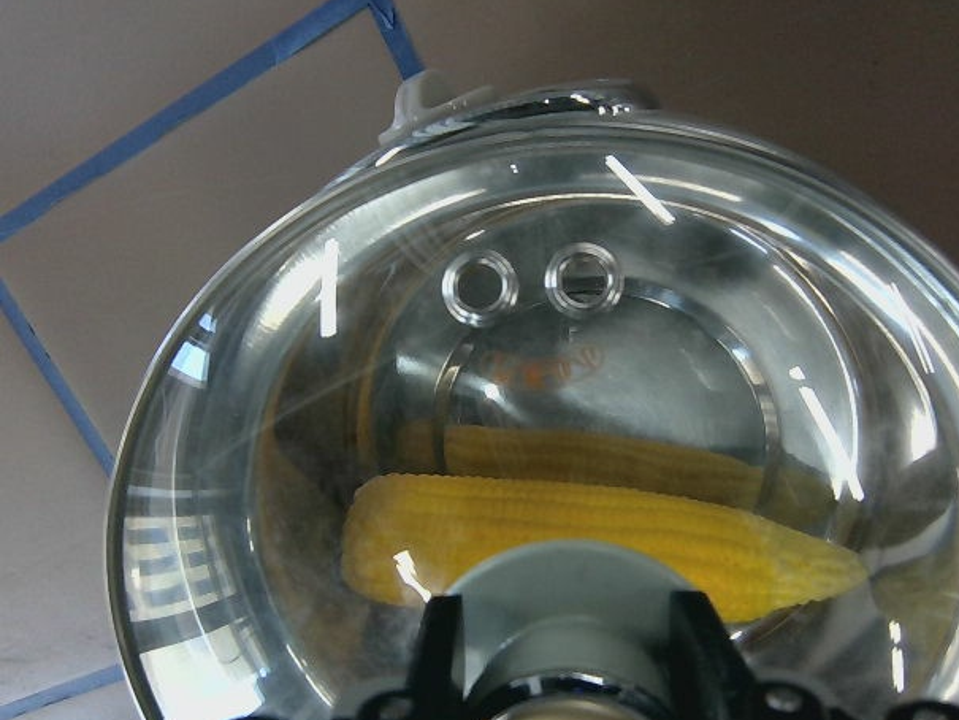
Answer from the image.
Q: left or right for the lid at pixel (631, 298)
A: right
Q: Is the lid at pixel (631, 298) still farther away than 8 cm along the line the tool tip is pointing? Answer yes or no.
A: yes
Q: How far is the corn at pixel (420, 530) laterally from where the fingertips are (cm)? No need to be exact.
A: left 4 cm
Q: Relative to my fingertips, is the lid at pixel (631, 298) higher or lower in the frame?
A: higher
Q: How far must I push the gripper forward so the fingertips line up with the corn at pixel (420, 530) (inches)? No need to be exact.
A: 4 in
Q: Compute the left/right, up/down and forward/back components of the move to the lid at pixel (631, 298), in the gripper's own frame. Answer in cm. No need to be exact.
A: right 3 cm, then up 7 cm, then forward 11 cm
